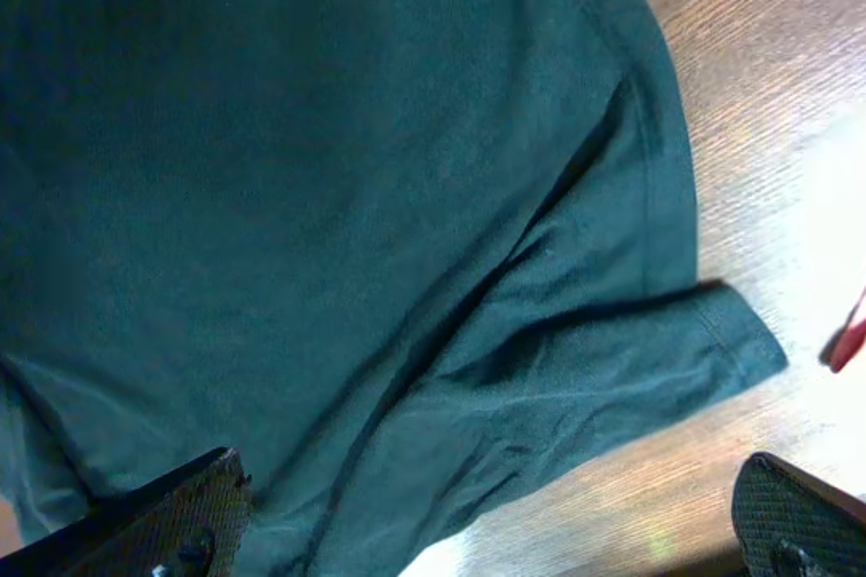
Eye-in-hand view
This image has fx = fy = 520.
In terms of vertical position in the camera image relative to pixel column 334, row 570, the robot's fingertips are further up.
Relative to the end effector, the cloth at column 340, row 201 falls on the left.
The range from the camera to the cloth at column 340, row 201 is 11.6 inches.
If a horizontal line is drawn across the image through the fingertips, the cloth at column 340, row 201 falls above it.
